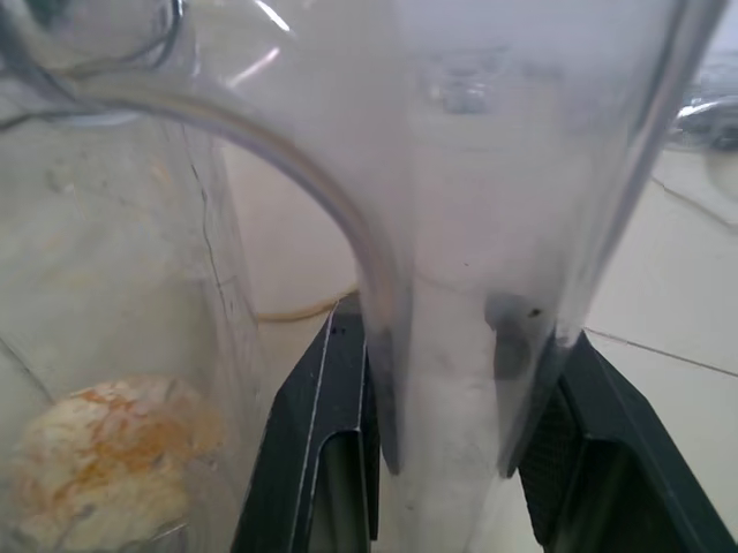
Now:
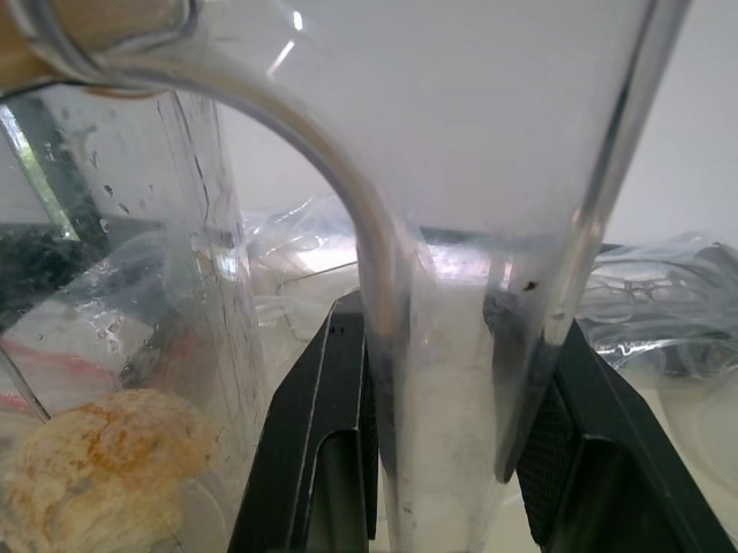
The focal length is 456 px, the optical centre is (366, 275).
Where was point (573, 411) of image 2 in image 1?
on the gripper
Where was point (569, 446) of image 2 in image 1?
on the gripper
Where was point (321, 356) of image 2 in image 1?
on the gripper
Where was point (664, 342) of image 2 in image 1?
[706, 109]
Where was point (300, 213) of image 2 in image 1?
out of view
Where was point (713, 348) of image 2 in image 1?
out of view
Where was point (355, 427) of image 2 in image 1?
on the gripper
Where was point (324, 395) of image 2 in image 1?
on the gripper
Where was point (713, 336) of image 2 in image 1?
out of view
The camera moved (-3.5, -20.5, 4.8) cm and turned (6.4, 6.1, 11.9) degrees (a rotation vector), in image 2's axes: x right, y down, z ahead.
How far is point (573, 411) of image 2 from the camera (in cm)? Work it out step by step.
Match in image 1: it moves with the camera, so can't triangulate
Depth by eye ≈ 6.1 cm
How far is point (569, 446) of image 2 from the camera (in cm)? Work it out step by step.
Match in image 1: it moves with the camera, so can't triangulate
Depth by eye ≈ 6.0 cm
